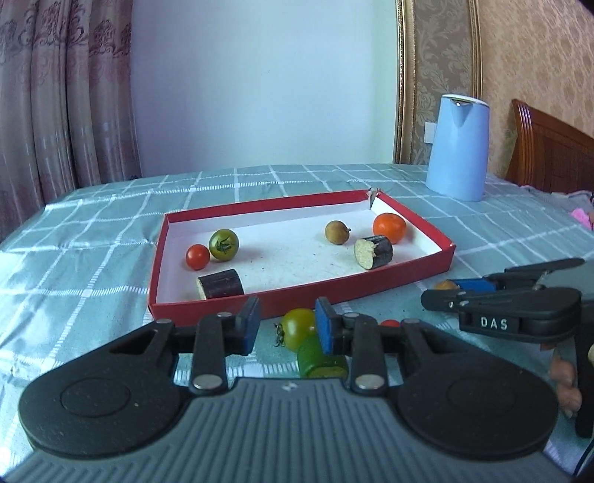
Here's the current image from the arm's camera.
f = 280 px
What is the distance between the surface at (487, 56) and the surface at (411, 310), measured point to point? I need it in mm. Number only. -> 1334
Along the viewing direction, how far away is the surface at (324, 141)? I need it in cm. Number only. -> 118
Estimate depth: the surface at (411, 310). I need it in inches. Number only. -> 9
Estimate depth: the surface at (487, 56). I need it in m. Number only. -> 0.82
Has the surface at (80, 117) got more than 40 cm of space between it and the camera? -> Yep.
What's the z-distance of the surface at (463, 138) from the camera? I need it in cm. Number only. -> 49
